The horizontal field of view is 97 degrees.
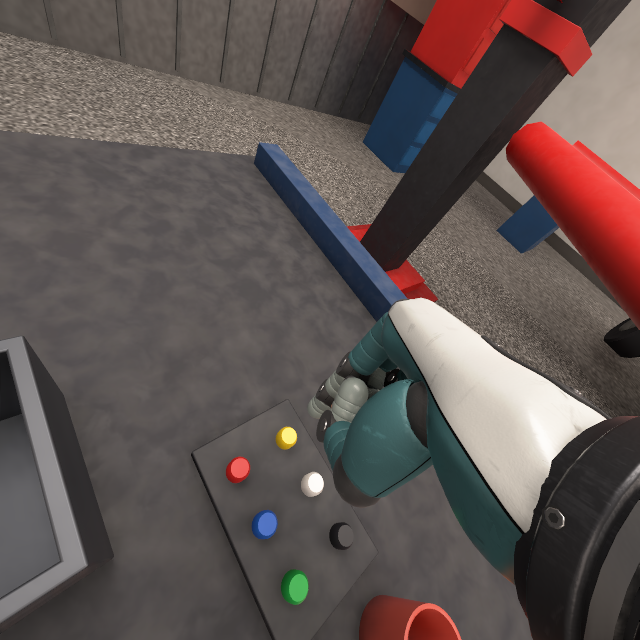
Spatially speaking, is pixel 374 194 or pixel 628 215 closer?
pixel 628 215

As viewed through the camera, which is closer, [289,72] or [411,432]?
[411,432]

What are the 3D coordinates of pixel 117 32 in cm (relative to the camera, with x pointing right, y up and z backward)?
(-170.9, 242.6, -238.7)

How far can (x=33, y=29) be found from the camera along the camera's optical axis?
2.141 metres

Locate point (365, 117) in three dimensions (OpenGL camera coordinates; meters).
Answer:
(0.737, 3.282, -4.584)

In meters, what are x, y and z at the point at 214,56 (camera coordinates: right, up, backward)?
(-1.073, 2.680, -2.877)

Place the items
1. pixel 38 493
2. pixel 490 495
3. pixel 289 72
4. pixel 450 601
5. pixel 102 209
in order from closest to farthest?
pixel 490 495
pixel 38 493
pixel 450 601
pixel 102 209
pixel 289 72

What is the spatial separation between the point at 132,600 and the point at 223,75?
160.50 inches

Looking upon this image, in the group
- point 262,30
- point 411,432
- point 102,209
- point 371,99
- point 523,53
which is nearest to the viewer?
point 411,432

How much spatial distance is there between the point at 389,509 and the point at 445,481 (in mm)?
398

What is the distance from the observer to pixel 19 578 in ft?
0.763

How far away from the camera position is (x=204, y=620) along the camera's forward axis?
26.9cm

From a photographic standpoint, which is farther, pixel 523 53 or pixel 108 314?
pixel 523 53

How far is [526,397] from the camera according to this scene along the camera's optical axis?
0.224 feet

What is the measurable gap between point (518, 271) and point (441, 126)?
2.984 m

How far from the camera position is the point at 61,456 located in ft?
0.674

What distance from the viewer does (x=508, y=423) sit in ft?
0.216

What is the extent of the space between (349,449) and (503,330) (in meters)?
2.999

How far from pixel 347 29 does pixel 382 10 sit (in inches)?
19.31

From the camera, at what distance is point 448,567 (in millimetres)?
387

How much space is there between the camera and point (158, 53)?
103.50 inches

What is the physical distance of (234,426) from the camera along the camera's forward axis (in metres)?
0.378

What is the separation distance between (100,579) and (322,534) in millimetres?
217
